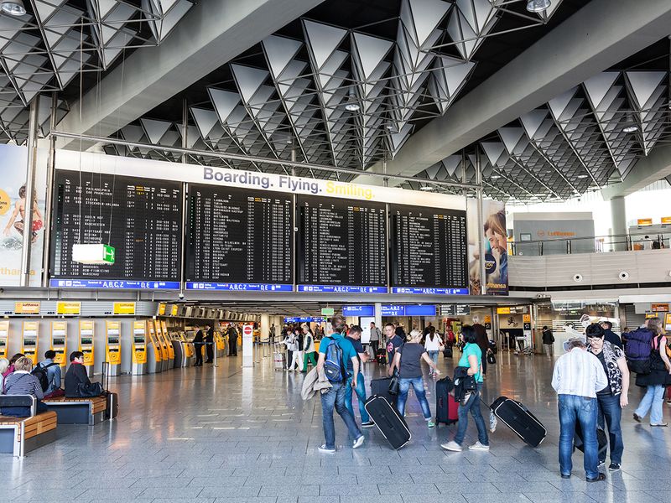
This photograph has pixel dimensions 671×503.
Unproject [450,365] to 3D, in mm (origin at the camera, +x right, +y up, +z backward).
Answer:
(4412, -4348, -21953)

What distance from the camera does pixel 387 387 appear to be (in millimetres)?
8992

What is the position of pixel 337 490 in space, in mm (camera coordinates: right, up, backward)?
(19, -2186, -5238)

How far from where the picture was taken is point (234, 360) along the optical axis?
26484mm

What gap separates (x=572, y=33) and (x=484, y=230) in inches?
345

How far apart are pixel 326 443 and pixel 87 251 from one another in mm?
6503

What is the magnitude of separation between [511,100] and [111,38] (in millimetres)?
10444

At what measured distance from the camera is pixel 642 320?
2538 centimetres

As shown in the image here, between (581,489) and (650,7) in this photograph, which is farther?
(650,7)

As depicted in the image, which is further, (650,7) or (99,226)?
(99,226)

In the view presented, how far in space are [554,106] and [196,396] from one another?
13909mm

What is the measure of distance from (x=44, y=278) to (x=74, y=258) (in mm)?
4346

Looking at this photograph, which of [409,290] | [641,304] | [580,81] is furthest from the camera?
[641,304]

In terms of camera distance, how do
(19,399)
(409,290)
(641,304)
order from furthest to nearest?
(641,304), (409,290), (19,399)

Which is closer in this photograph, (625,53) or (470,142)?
(625,53)

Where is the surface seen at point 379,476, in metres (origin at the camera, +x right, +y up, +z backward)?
(0.44, -2.26, -5.77)

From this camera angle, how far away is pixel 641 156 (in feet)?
84.5

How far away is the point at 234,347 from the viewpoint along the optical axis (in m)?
31.2

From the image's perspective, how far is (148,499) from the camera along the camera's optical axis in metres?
5.04

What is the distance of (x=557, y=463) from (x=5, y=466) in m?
6.05

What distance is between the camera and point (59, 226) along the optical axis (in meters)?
14.8

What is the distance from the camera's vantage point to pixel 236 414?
387 inches

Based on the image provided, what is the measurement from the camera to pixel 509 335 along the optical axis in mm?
30797
